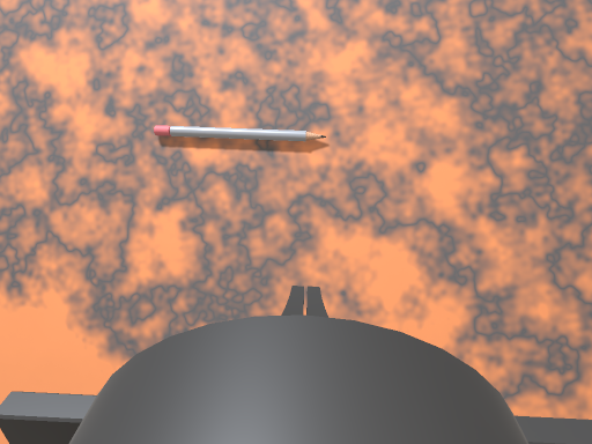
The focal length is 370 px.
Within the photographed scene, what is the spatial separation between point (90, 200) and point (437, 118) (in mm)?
283

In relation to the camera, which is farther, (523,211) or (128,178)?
(128,178)

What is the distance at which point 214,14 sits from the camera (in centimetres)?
29.5

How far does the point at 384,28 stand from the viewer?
0.935ft

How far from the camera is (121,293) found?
0.979 ft

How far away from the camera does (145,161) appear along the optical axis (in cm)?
29.8

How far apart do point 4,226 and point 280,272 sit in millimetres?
234

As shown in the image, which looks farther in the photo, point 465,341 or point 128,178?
point 128,178

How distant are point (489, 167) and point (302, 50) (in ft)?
0.556

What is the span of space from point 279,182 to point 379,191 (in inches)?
3.08

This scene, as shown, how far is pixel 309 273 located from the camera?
11.29 inches

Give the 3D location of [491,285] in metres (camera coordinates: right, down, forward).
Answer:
(0.147, 0.047, 0.276)

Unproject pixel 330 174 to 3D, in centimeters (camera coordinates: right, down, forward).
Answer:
(2.7, -3.7, 28.7)

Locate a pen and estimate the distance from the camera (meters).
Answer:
[235, 133], 0.285 meters

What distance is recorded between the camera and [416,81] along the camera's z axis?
0.927ft

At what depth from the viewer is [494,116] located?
0.278 meters

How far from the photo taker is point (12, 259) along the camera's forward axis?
0.306 m
